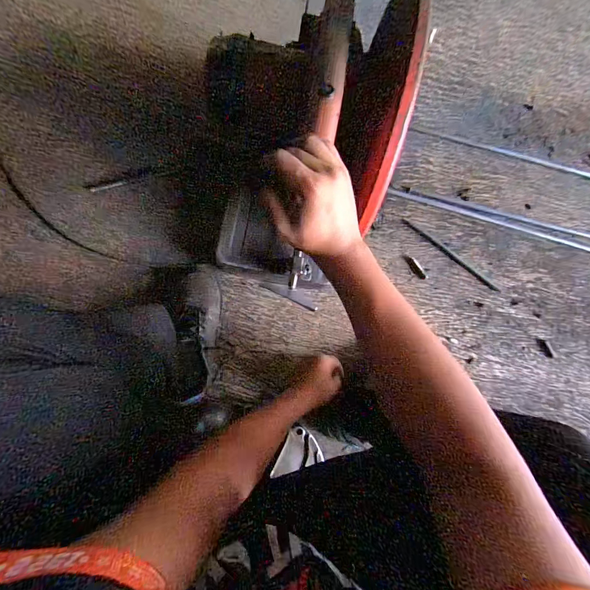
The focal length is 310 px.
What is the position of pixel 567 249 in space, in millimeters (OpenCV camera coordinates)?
(679, -114, 781)

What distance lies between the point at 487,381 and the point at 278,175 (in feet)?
2.441

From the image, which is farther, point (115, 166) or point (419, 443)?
point (115, 166)

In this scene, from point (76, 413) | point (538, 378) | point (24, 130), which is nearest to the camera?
point (76, 413)

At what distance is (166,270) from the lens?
613mm

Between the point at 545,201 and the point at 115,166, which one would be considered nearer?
the point at 115,166

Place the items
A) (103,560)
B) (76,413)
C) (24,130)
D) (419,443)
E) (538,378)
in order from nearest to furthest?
1. (103,560)
2. (419,443)
3. (76,413)
4. (24,130)
5. (538,378)

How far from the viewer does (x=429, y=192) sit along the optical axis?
76.8cm

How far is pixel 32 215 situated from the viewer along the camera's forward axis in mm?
665

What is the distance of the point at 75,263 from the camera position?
0.671 metres

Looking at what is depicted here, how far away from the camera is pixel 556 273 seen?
2.573ft

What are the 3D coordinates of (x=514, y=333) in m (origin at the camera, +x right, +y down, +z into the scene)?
(0.537, 0.094, 0.765)

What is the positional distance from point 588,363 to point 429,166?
0.629 metres

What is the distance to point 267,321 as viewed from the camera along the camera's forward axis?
701 mm

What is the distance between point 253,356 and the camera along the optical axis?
27.20 inches

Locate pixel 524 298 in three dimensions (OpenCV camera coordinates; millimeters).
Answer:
(572, 9, 779)

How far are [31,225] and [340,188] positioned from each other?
2.353ft

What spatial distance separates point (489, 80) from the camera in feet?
2.693

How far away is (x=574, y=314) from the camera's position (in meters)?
0.781

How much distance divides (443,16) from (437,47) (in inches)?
3.70

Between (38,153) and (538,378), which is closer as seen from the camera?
(38,153)

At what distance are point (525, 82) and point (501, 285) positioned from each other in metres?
0.547

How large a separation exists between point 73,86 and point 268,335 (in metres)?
0.662
